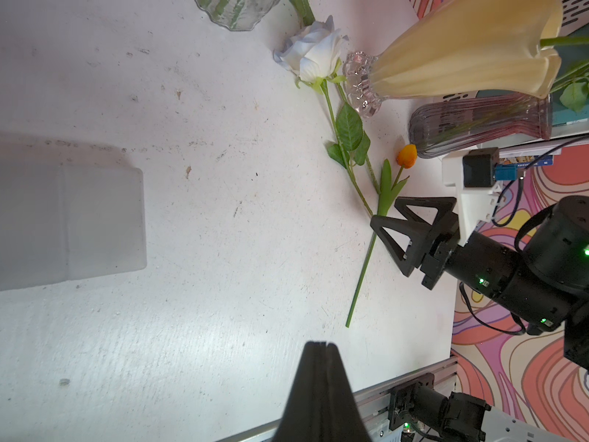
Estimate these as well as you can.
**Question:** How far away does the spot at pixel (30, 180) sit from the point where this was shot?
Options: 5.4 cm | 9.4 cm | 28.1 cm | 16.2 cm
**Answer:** 16.2 cm

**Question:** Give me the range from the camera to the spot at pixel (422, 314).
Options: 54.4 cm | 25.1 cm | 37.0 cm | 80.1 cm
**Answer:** 54.4 cm

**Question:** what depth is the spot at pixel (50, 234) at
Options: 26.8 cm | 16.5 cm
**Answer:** 16.5 cm

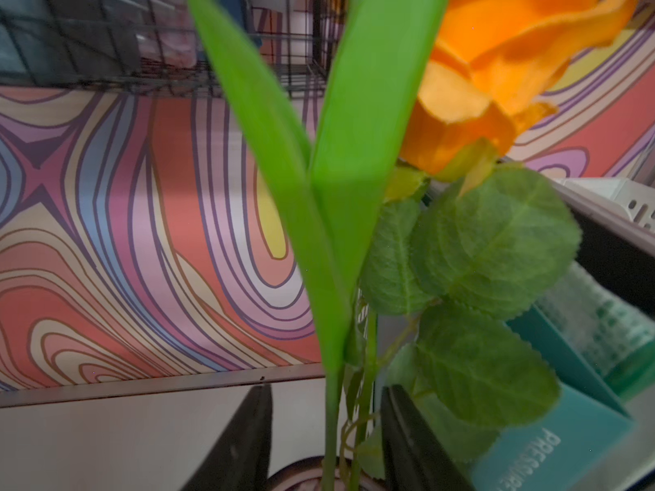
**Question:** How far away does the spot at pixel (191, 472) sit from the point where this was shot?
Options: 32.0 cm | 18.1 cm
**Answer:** 32.0 cm

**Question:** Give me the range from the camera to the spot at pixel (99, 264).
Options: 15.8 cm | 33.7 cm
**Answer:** 33.7 cm

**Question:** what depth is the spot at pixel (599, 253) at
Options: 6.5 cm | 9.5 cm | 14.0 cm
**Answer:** 14.0 cm

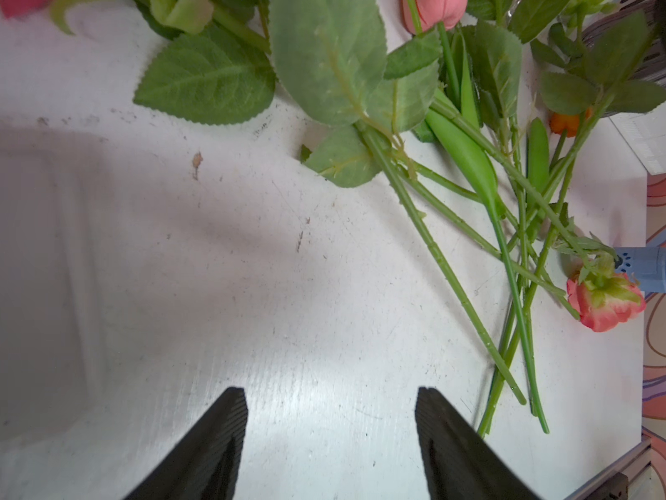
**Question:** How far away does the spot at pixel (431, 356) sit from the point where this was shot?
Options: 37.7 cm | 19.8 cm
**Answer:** 19.8 cm

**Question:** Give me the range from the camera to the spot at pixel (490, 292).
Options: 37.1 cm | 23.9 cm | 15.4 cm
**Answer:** 23.9 cm

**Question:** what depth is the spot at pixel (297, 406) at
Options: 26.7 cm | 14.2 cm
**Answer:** 14.2 cm

